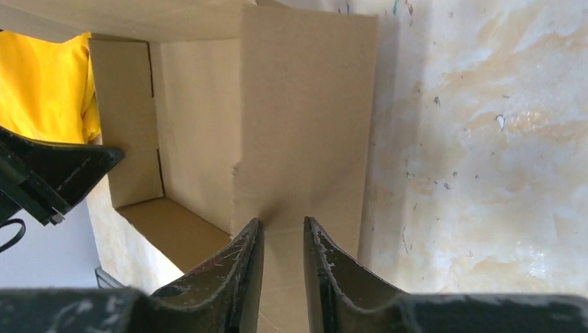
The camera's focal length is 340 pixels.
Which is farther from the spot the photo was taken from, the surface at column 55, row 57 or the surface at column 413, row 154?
The surface at column 55, row 57, it's more distant.
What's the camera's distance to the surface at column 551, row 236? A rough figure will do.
Depth: 14 centimeters.
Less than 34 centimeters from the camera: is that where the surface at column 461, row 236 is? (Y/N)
Y
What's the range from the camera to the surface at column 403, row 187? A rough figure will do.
The surface at column 403, row 187 sits about 19 centimeters away.
